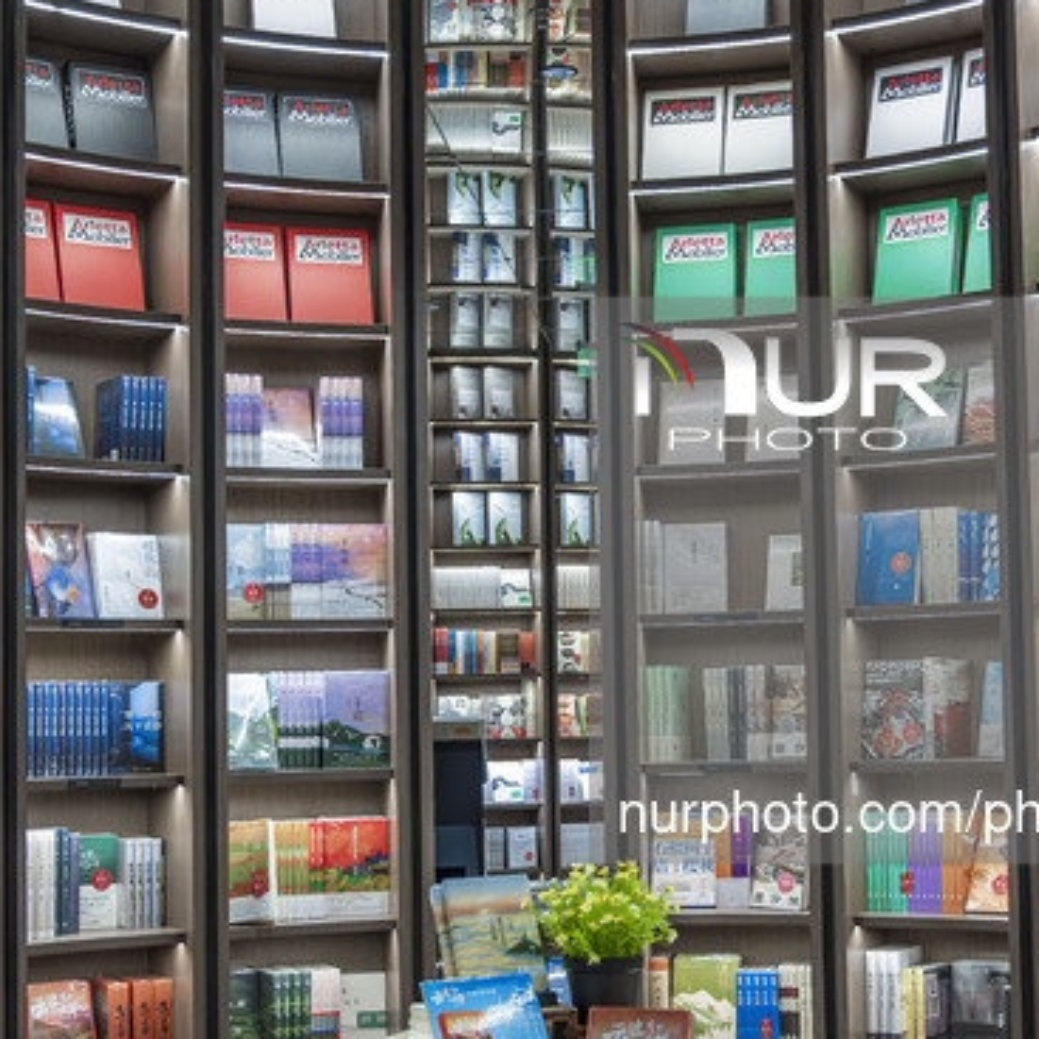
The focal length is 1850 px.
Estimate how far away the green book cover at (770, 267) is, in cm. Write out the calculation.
Edges: (768, 219), (770, 314)
Real size ≈ 24.2 cm
Size in the image = √((770 - 768)² + (314 - 219)²) = 95 px
Distance = focal length · real size / size in the image = 1850 · 24.2 / 95 = 471.3 cm
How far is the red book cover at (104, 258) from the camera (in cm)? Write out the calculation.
Edges: (99, 208), (99, 308)
Real size ≈ 24.6 cm
Size in the image = 308 - 208 = 100 px
Distance = focal length · real size / size in the image = 1850 · 24.6 / 100 = 455.1 cm
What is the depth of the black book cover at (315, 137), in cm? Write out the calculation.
Edges: (319, 94), (319, 180)
Real size ≈ 22.8 cm
Size in the image = 180 - 94 = 86 px
Distance = focal length · real size / size in the image = 1850 · 22.8 / 86 = 490.5 cm
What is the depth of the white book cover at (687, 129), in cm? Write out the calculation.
Edges: (682, 88), (682, 179)
Real size ≈ 23.9 cm
Size in the image = 179 - 88 = 91 px
Distance = focal length · real size / size in the image = 1850 · 23.9 / 91 = 485.9 cm
